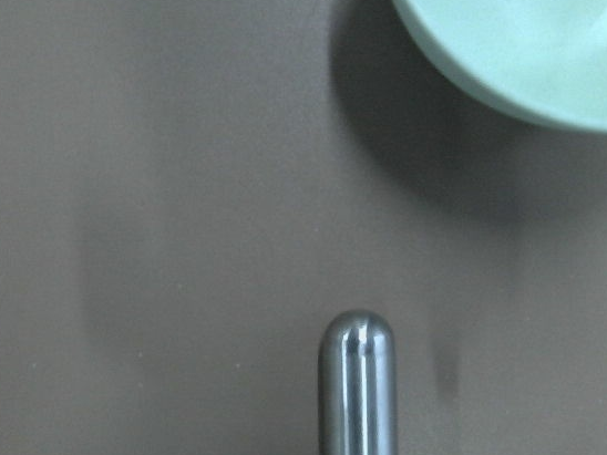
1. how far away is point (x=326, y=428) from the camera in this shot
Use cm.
14 centimetres
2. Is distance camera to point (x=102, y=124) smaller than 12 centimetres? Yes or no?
no
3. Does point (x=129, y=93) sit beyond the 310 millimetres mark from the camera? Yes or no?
no
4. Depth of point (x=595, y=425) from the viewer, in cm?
19 centimetres
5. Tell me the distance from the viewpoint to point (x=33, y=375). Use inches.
7 inches
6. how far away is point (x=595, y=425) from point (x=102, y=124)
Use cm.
21 centimetres
